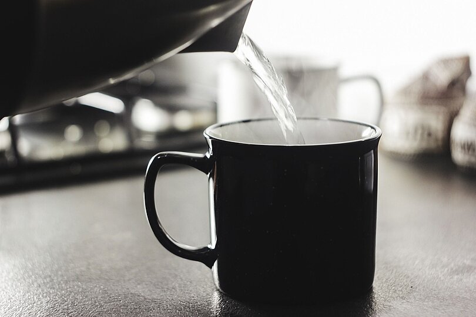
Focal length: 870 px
Input: Give me the depth of the mug handle at pixel (152, 212). Answer in inches. A rough figure will do.
Output: Roughly 17 in
Input: Which is the closer of the two, the black mug or the mug interior?
Output: The black mug
Input: So how far away from us is the spot at (105, 205) in this picture? Answer in inches. A rough figure will do.
Output: Roughly 24 in
Input: whats closer to the camera the spot at (362, 240) or the spot at (104, 172)
Output: The spot at (362, 240)
Input: How much distance separates the camera from the spot at (64, 173)? Answer in inches. A rough figure will do.
Output: Roughly 27 in
Input: how far apart the black mug at pixel (285, 209) and the mug interior at pixel (305, 127)
Answer in inches. A rough figure will do.
Output: Roughly 3 in
